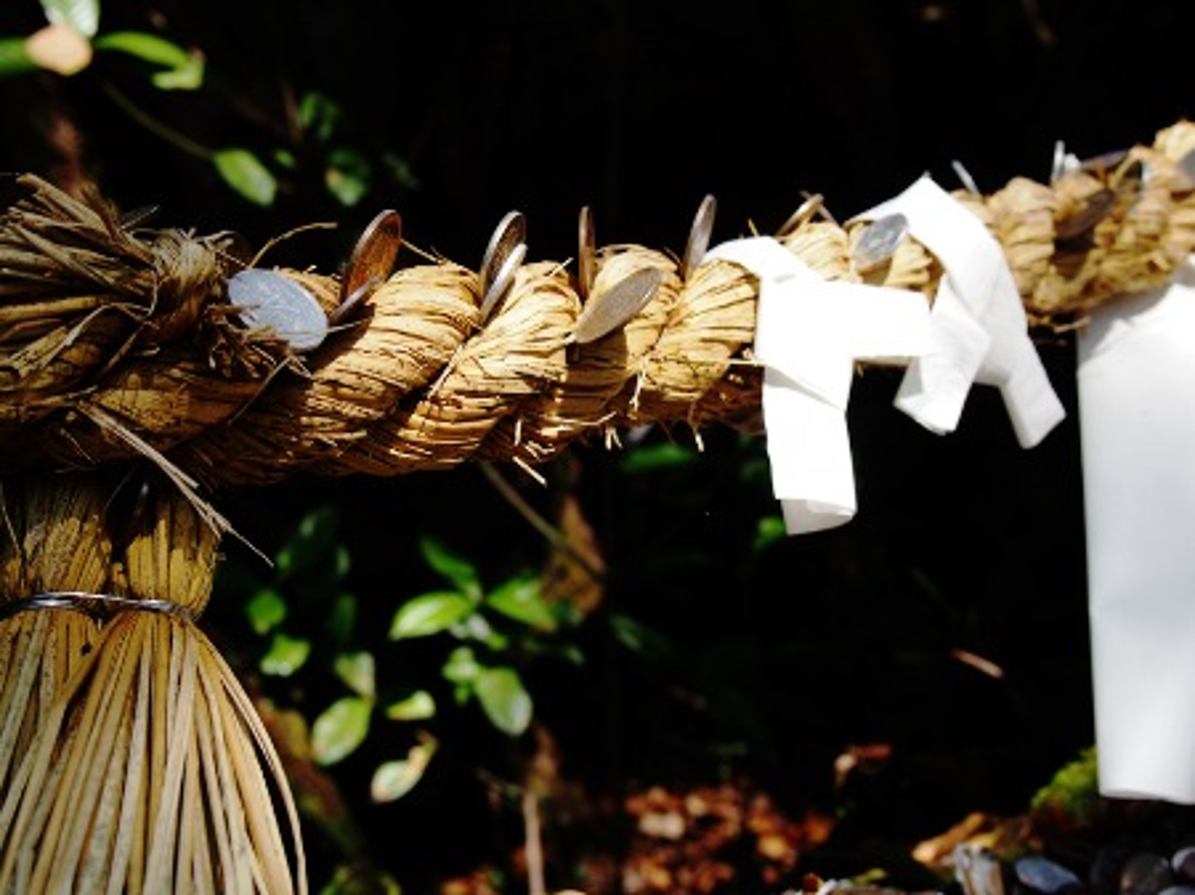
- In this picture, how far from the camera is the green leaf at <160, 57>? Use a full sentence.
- The distance from the camera to the green leaf at <160, 57> is 801 millimetres.
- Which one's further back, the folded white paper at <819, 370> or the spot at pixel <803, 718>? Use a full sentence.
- Comparing the folded white paper at <819, 370> with the spot at pixel <803, 718>, the object at greater depth is the spot at pixel <803, 718>.
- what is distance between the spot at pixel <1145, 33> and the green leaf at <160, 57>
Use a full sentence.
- A string stretched from the spot at pixel <1145, 33> to the green leaf at <160, 57> would measure 427 millimetres.
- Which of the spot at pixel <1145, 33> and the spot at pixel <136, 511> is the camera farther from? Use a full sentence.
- Of the spot at pixel <1145, 33> and the spot at pixel <136, 511>, the more distant from the viewpoint is the spot at pixel <1145, 33>.
